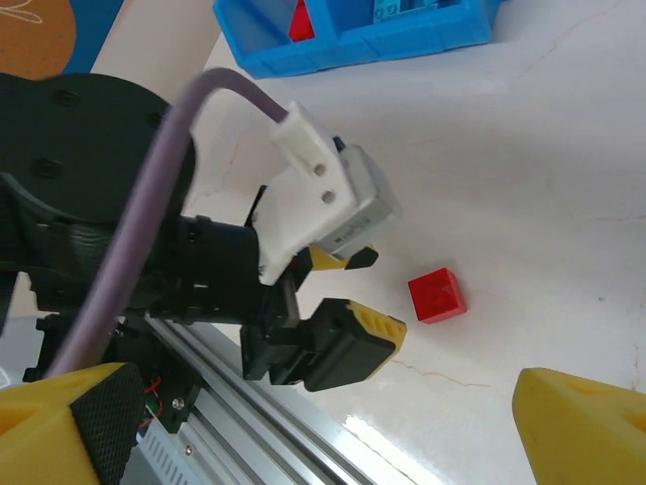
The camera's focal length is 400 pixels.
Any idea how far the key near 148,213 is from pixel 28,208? not visible
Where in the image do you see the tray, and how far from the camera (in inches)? 353,52, 15.5 inches
